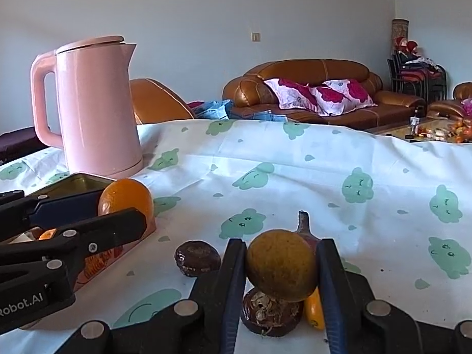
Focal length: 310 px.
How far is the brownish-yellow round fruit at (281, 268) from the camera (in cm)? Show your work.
Actual size ≈ 2.6 cm
Opposite edges: (281, 229), (281, 299)
Size in pixels = 299 - 229 = 70 px
Distance = focal length * actual size / size in pixels = 310 * 2.6 / 70 = 11.5 cm
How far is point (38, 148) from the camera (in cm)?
157.9
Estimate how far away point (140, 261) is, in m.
0.27
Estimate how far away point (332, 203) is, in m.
0.37
